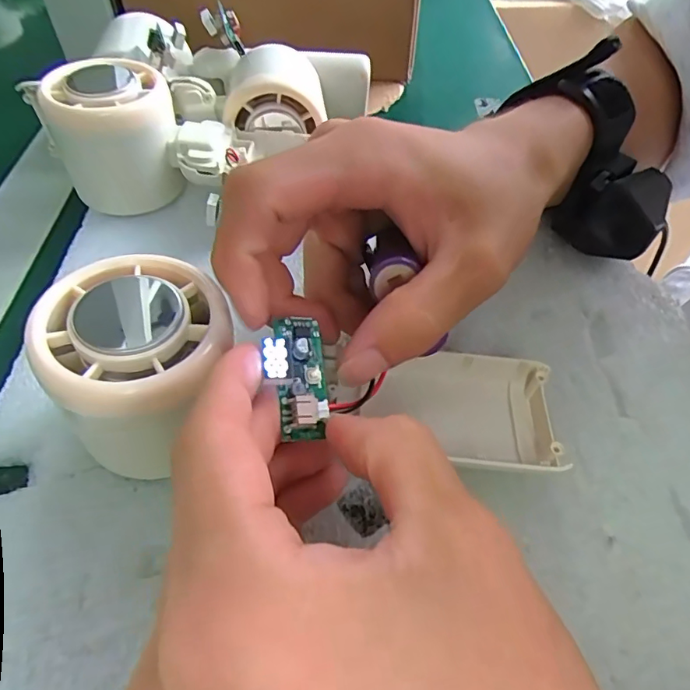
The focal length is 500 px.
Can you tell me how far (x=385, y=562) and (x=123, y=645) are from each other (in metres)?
0.099

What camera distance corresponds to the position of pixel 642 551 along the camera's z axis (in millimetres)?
161

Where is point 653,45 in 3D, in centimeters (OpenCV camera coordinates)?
(17.4, -16.9, 28.3)

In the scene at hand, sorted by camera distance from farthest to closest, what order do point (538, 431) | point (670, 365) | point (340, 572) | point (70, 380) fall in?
point (670, 365) → point (538, 431) → point (70, 380) → point (340, 572)

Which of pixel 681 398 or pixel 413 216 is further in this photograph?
pixel 681 398

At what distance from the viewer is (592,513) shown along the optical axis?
0.168 meters

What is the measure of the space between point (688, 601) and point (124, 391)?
0.578ft

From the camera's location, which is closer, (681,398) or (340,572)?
(340,572)

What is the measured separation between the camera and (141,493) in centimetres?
16.8

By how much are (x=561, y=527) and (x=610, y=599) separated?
0.076 feet

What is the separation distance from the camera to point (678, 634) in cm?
14.7

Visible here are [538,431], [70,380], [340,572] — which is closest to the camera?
[340,572]

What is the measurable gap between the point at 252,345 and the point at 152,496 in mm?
71

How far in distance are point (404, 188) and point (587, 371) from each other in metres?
0.115

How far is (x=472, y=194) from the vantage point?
0.498ft

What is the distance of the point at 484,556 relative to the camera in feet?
0.306

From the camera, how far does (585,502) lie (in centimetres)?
17.0

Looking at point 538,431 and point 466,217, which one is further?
point 538,431

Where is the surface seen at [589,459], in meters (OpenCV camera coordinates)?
(0.088, 0.041, 0.181)

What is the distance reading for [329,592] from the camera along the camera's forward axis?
0.256ft

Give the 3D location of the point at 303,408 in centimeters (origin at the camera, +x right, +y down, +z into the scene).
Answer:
(-1.1, 1.7, 13.8)

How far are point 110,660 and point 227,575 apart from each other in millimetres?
98

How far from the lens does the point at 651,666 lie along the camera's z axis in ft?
0.466
